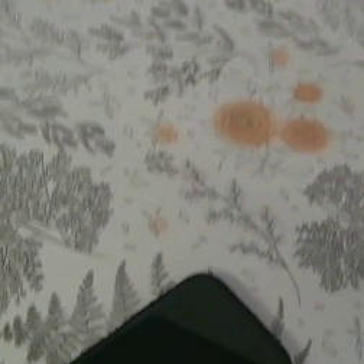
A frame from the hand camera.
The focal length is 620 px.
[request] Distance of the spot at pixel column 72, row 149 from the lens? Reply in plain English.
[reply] I'd say 39.2cm.
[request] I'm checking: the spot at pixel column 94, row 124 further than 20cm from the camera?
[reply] Yes
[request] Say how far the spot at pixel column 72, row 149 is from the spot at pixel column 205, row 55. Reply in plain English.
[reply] I get 11.8cm.
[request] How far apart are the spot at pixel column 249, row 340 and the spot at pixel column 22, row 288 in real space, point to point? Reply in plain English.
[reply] Best guess: 12.0cm.
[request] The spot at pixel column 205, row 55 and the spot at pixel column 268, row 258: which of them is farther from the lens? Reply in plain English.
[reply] It would be the spot at pixel column 205, row 55.
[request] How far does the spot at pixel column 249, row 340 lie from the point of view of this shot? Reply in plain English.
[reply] Close to 32.1cm.
